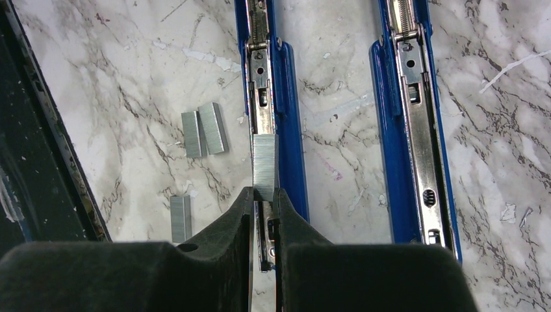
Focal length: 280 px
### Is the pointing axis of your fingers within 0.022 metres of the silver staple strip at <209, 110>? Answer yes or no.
no

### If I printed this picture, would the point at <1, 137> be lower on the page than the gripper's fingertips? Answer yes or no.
no

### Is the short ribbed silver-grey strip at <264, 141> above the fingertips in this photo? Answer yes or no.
yes

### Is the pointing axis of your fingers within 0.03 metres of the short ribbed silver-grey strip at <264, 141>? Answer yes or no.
yes

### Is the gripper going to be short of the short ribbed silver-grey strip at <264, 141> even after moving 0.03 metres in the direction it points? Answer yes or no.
no

